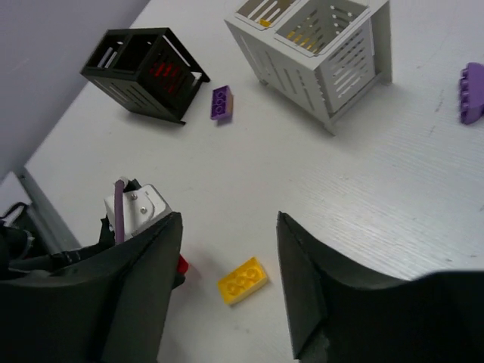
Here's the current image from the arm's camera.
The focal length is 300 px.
measured depth of the yellow brick @ (x=247, y=277) = 367 mm
forward fingertip travel left to the purple lego @ (x=473, y=73) = 227 mm
camera range to the white container @ (x=346, y=34) = 305 mm
the white container @ (x=346, y=34) L/R of the gripper = right
